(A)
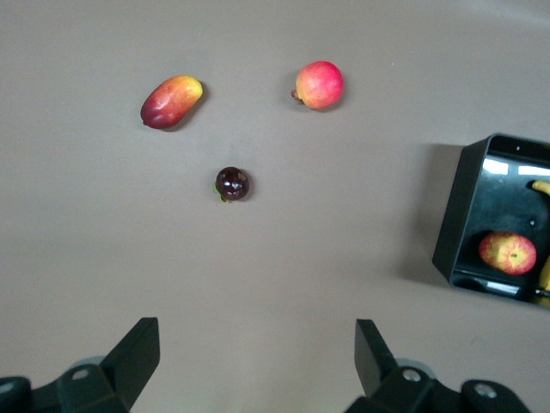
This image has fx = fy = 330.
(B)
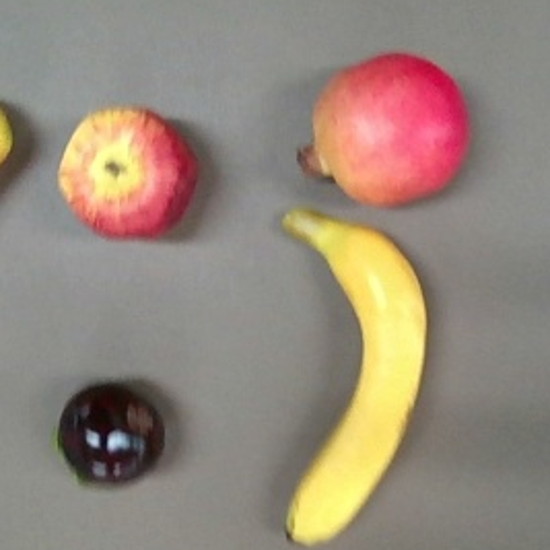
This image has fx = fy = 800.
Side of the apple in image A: right.
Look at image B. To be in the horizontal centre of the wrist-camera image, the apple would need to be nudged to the right.
